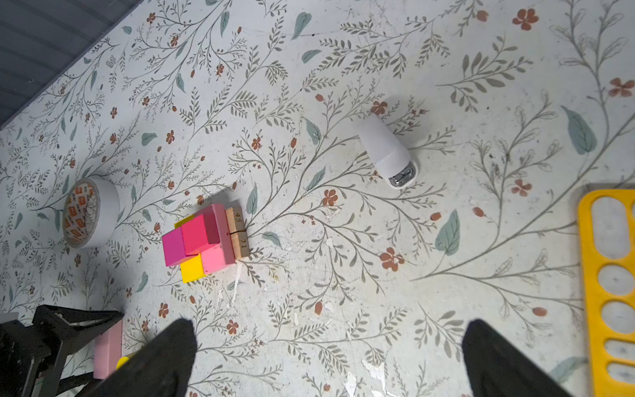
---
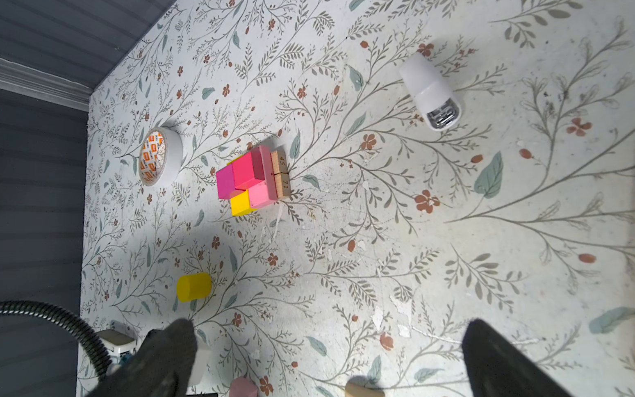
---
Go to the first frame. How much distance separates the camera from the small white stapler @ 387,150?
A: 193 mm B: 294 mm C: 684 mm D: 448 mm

A

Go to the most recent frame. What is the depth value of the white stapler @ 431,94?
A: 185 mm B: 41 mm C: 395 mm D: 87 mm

A

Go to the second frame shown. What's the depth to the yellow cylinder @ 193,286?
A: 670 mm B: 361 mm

B

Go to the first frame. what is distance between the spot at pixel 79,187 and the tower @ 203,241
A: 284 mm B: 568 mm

A

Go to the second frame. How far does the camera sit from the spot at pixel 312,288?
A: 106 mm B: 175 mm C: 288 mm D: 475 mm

C

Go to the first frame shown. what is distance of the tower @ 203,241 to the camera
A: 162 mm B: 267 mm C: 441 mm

B

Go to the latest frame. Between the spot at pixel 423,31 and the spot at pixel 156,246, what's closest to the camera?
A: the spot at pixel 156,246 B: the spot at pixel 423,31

B

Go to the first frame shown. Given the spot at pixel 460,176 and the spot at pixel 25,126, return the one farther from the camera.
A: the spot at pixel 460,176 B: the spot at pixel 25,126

B

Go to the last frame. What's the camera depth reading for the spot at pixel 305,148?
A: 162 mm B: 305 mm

B

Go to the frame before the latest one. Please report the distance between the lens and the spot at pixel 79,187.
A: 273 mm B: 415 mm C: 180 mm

B

